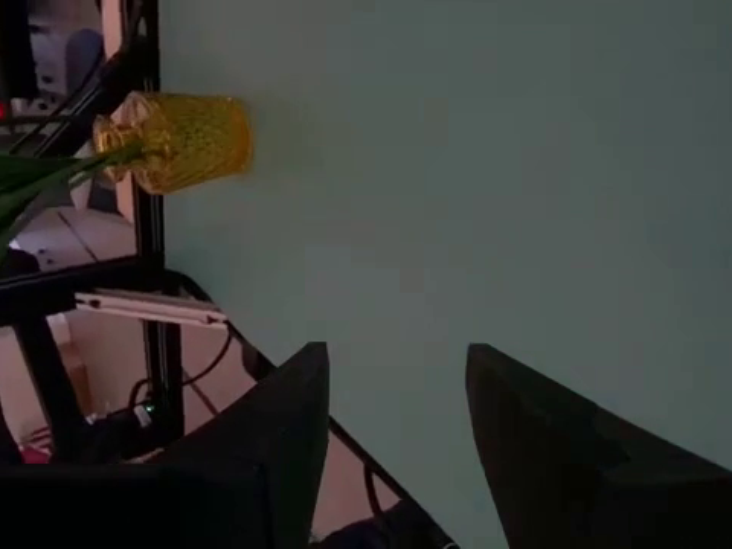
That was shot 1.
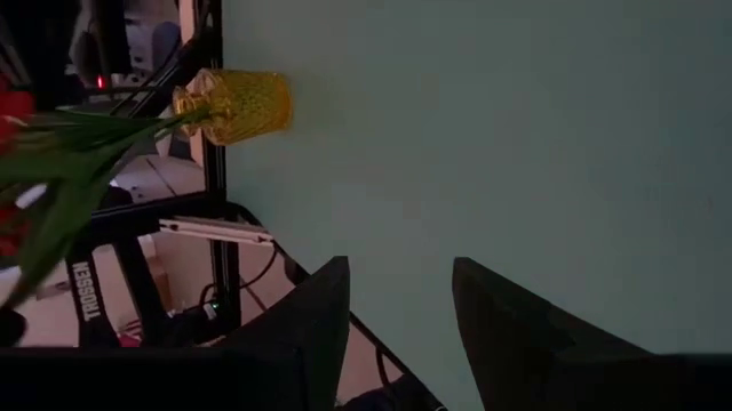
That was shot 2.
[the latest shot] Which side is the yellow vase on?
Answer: left
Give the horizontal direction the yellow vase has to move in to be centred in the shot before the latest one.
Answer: right
